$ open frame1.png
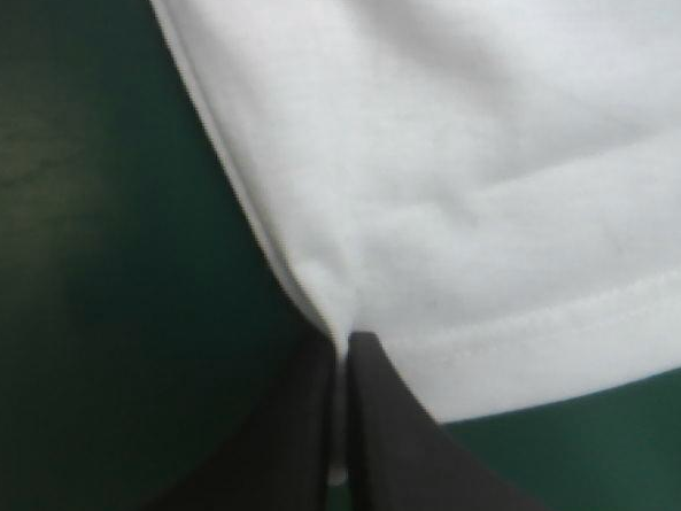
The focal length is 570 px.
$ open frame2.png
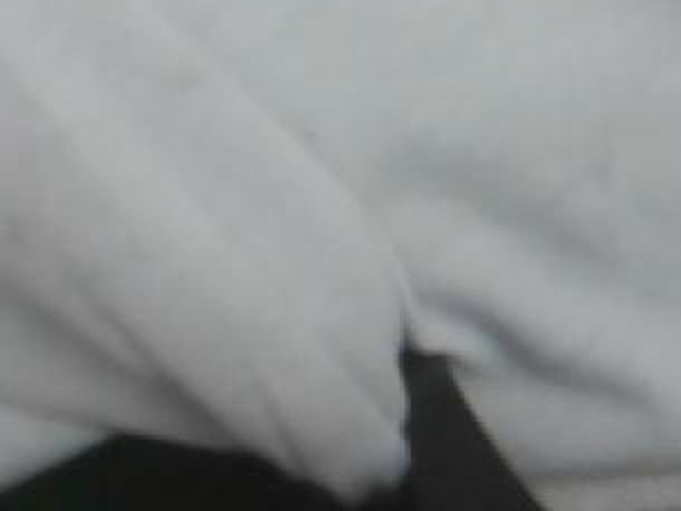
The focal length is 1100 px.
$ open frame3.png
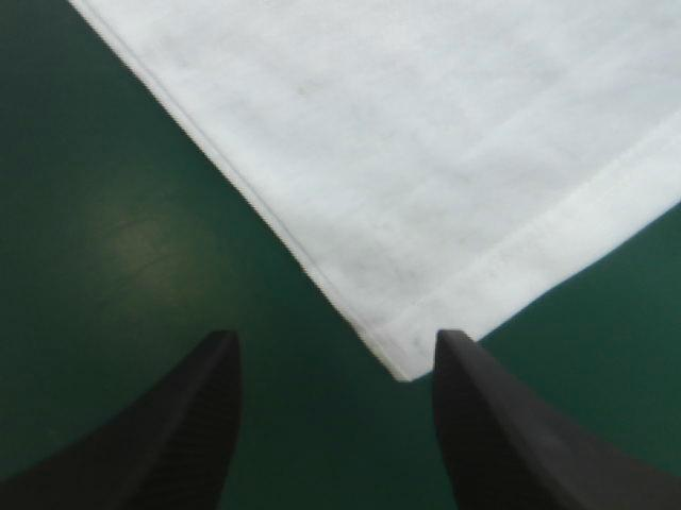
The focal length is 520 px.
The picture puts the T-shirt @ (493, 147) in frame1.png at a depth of 11.5 centimeters.
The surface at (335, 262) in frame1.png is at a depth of 11.4 centimeters.
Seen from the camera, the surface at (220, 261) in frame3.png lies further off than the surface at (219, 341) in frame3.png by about 5.0 centimeters.
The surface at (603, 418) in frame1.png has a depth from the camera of 13.3 centimeters.
